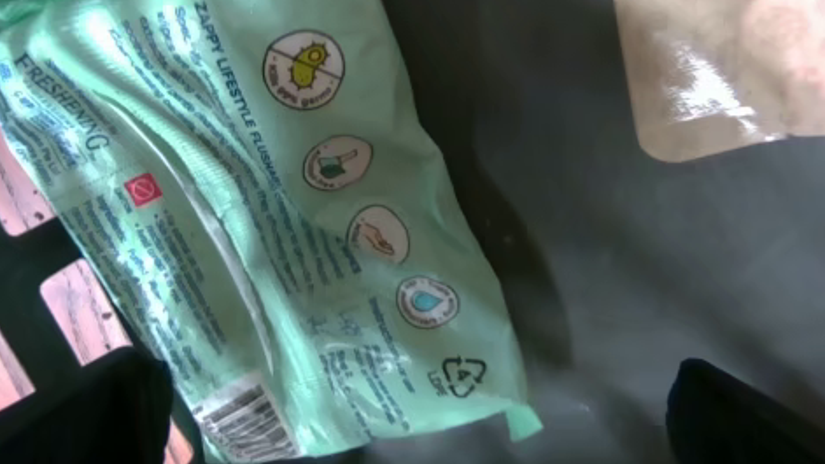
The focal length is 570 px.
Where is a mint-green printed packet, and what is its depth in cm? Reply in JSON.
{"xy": [191, 74], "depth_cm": 8.5}
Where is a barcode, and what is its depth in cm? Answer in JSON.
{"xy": [242, 424], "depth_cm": 12.2}
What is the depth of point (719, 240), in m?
0.122
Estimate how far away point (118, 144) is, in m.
0.098
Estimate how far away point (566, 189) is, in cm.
12.2
